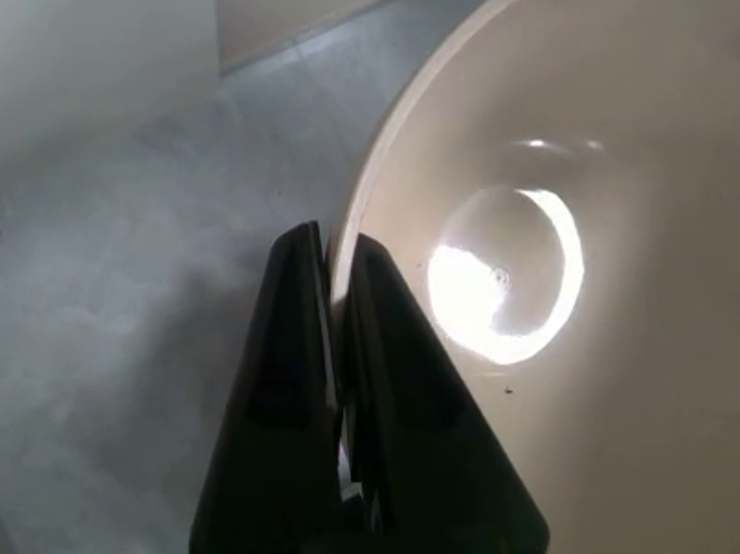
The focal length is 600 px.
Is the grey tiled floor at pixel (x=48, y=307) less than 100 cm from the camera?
yes
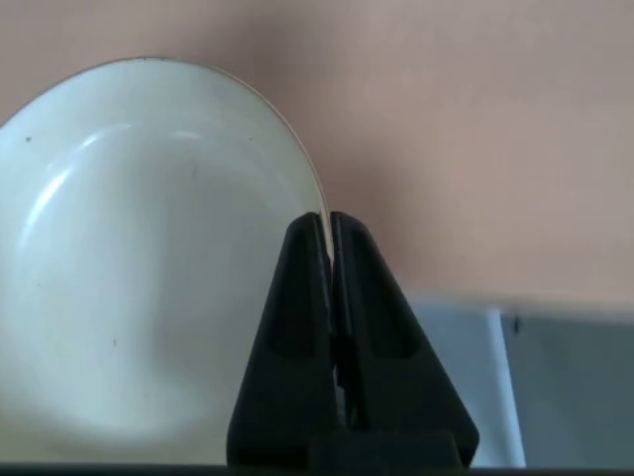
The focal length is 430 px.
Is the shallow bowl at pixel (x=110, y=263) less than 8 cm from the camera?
no
